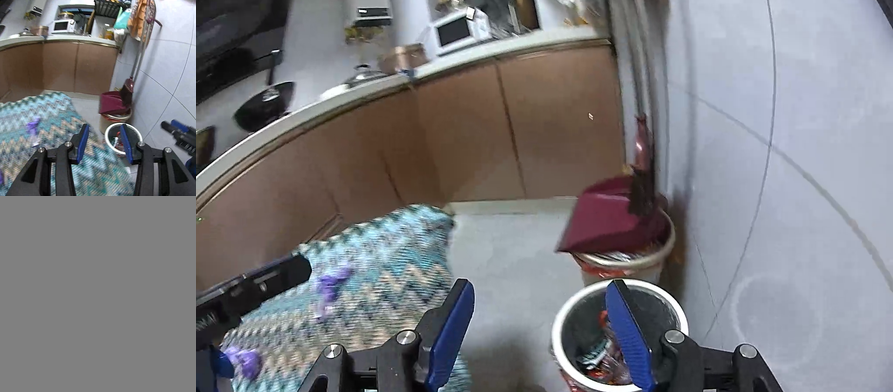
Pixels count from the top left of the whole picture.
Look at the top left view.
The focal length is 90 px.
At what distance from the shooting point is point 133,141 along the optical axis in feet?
0.264

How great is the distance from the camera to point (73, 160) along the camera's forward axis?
0.062 meters

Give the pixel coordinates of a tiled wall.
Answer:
(182, 67)

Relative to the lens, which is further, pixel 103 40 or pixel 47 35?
pixel 47 35

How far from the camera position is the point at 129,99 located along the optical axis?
0.621 m

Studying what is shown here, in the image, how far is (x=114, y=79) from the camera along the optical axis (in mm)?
1073

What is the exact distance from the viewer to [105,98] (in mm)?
814

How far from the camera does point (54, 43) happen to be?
0.864 meters

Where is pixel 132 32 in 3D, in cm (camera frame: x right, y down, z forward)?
(28.9, -57.5, 63.4)

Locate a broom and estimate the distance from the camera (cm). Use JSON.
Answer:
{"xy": [127, 91], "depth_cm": 65.0}

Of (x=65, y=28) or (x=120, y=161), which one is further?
(x=65, y=28)

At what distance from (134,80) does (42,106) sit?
23.99 inches

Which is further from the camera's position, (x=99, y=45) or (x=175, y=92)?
(x=99, y=45)

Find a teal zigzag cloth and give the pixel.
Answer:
(22, 121)

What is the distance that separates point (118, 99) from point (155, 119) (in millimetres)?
402

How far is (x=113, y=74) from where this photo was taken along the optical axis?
1.105 metres

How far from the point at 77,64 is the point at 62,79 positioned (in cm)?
26.8

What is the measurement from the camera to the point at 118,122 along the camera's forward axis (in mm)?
664

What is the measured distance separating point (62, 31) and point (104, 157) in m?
1.707

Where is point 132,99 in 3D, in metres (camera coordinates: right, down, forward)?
(0.325, 0.011, 0.835)

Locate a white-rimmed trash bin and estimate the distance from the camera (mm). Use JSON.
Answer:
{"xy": [110, 133], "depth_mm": 612}
